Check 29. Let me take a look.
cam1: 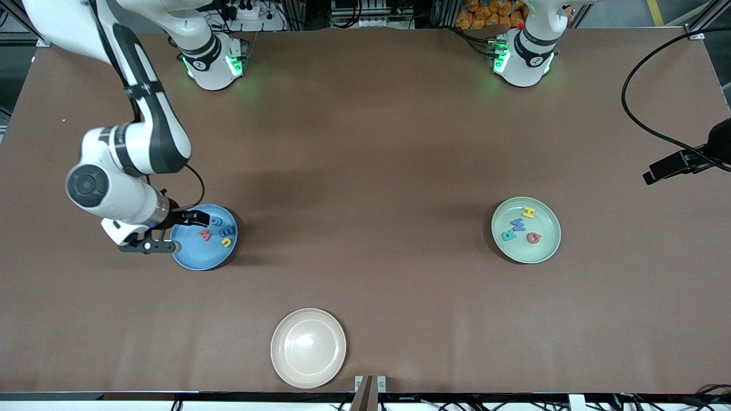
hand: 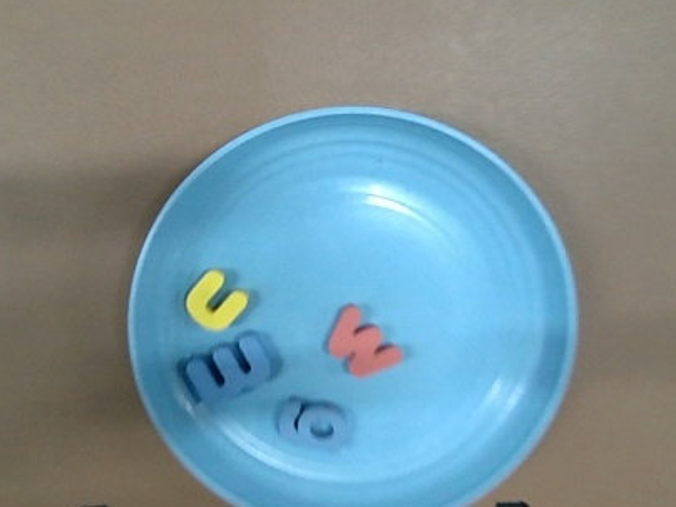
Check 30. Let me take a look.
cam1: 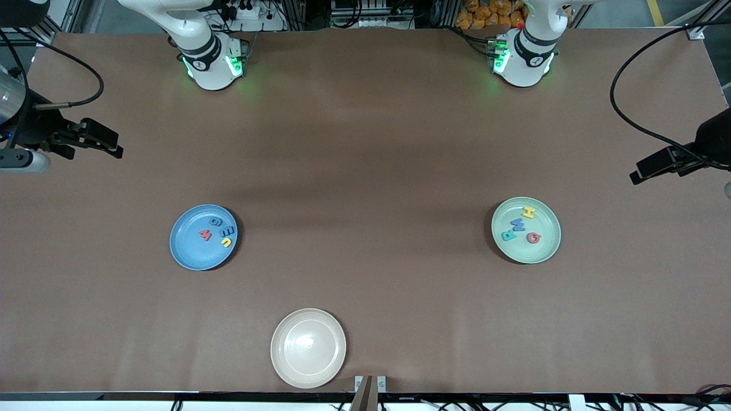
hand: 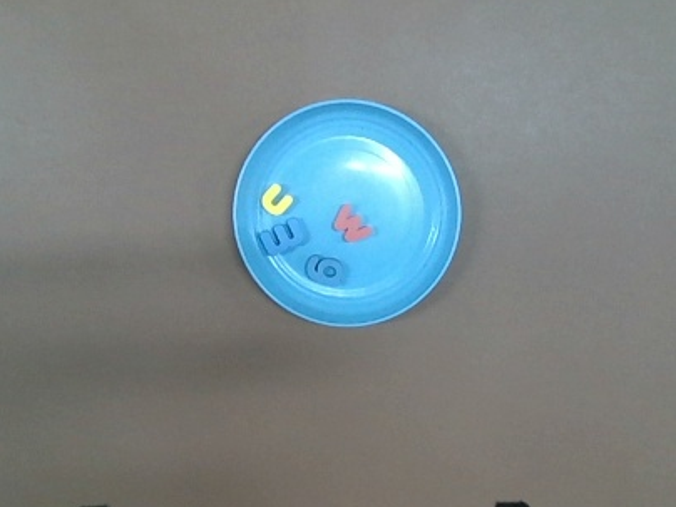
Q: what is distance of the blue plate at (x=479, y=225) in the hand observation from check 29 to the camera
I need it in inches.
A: roughly 11.4 in
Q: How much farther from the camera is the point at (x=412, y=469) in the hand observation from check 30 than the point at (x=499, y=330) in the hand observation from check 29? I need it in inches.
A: 12.5 in
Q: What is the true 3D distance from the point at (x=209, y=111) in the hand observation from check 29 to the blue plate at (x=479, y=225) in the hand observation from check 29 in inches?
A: roughly 5.1 in
